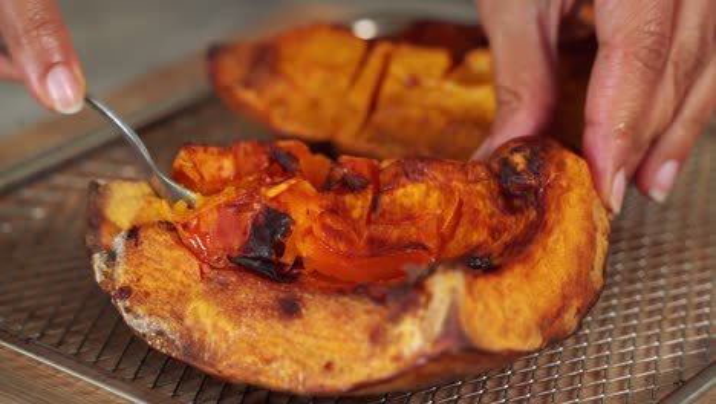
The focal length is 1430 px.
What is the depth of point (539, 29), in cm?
49.3
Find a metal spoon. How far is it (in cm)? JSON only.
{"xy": [138, 144], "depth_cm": 44.3}
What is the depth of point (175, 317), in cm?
38.8
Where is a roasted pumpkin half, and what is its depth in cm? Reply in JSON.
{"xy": [354, 263], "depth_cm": 40.2}
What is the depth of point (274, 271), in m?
0.398
